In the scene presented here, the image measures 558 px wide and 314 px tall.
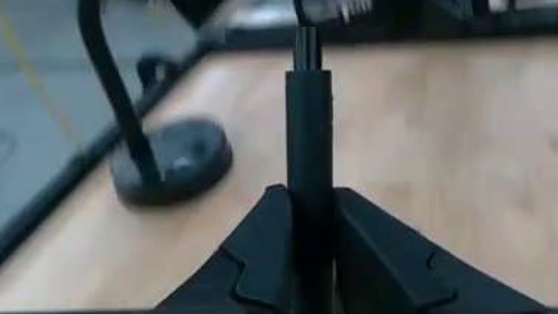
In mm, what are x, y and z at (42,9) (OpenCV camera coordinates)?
(-2416, -1499, 4690)

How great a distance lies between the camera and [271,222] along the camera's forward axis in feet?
0.286

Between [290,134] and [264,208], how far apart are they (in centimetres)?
1.7

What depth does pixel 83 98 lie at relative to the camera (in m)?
2.789

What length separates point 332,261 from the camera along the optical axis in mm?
101

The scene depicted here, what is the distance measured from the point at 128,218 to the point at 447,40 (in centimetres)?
45.3

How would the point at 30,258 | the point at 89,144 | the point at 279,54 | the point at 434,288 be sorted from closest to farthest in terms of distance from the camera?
the point at 434,288 → the point at 30,258 → the point at 89,144 → the point at 279,54

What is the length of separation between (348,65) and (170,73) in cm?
25.6

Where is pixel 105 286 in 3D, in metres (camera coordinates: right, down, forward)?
(-0.141, 0.105, 0.393)

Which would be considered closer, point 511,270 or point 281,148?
point 511,270

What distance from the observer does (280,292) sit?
2.58 inches

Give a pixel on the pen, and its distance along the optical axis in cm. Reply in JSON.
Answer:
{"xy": [304, 49], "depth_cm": 10.3}

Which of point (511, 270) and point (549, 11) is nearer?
point (511, 270)

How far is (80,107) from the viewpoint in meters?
2.702

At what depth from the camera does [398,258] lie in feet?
0.240

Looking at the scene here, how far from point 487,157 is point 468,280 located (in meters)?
0.396

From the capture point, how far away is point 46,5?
15.842 ft

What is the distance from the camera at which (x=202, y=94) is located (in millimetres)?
642
